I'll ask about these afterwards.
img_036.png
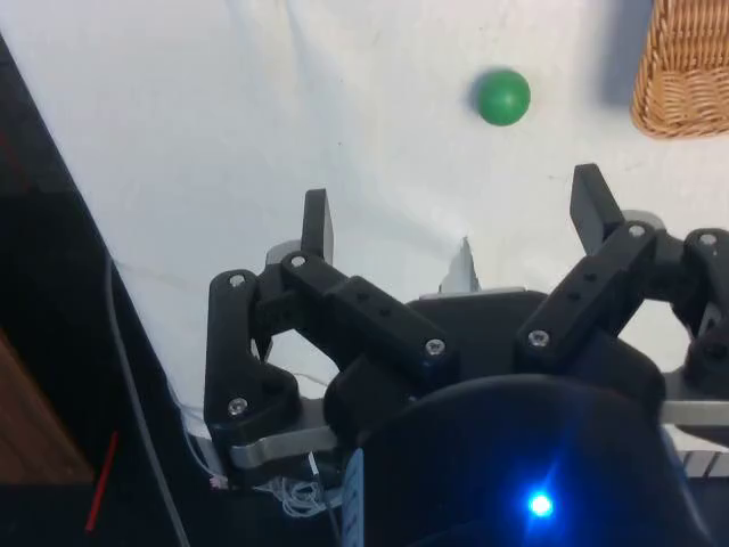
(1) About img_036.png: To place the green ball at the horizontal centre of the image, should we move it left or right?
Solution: left
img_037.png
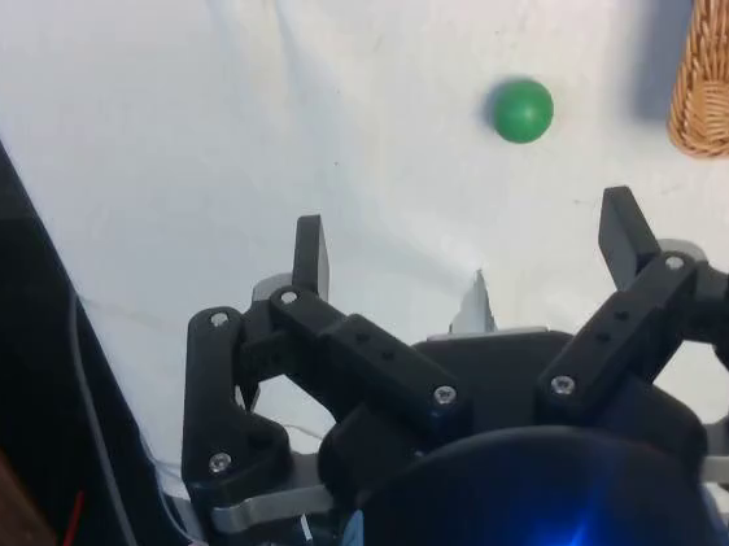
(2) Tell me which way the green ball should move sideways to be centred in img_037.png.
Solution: left
